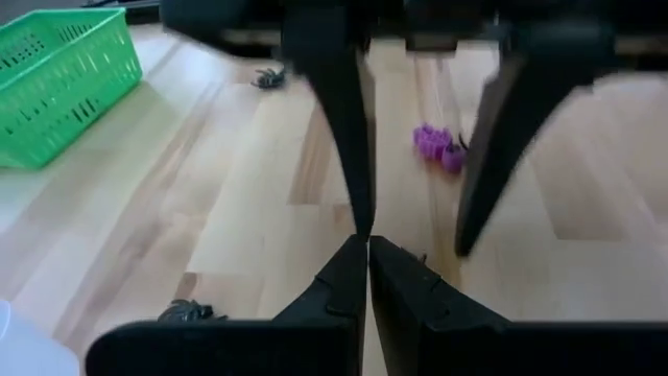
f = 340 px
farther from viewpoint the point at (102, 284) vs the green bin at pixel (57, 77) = green bin at pixel (57, 77)
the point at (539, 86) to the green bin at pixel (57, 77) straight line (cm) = 29.4
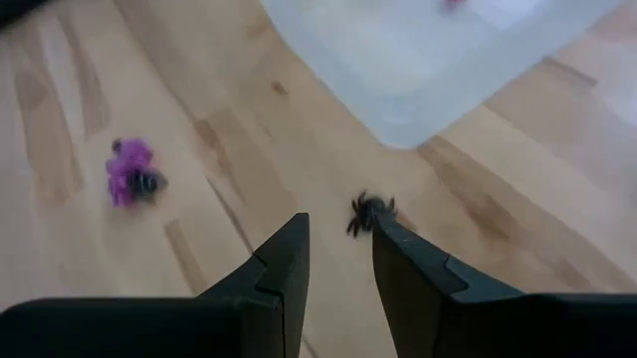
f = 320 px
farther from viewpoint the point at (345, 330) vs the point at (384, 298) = point at (345, 330)
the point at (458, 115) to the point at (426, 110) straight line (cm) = 2.0
